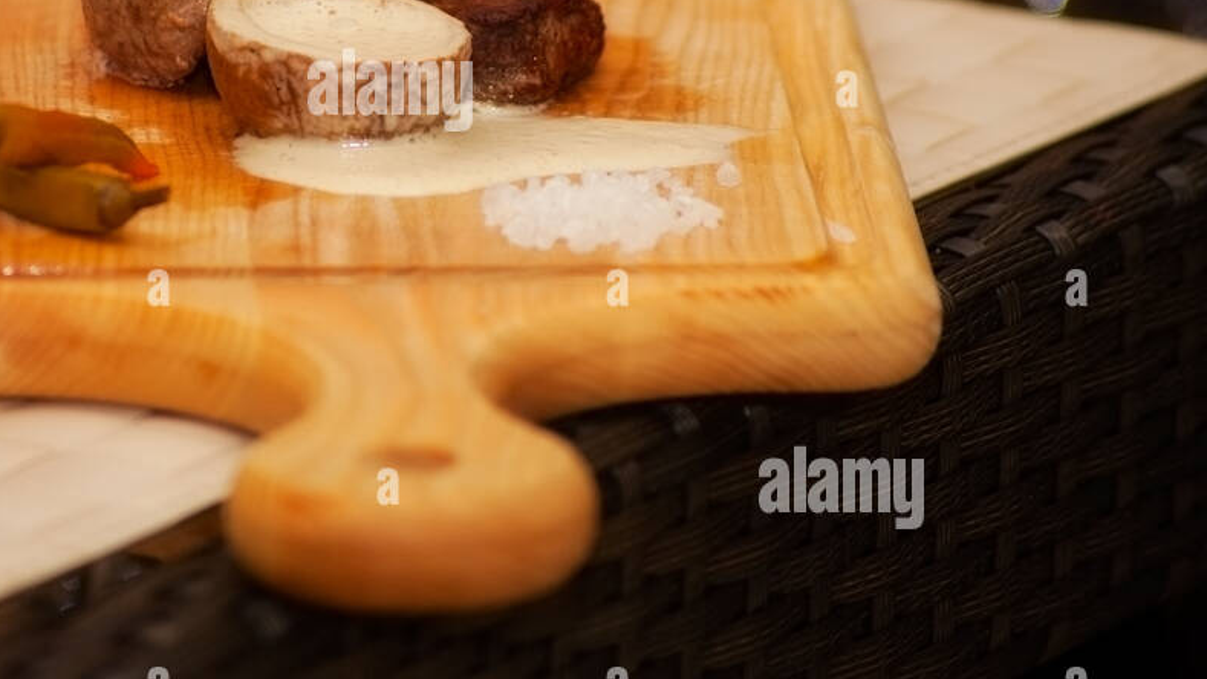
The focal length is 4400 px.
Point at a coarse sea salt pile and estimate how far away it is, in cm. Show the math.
Pixel: (595, 211)
Edges: (481, 211), (719, 210)
Span in pixels = √((719 - 481)² + (211 - 210)²) = 238 px
Physical span ≈ 5.3 cm
Distance from the camera = focal length · physical span / span in pixels = 4400 · 5.3 / 238 = 98.0 cm
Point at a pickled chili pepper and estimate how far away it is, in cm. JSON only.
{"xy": [43, 139], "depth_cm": 97.9}
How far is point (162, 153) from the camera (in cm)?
101.0
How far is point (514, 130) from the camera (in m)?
1.018
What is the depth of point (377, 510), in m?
0.859
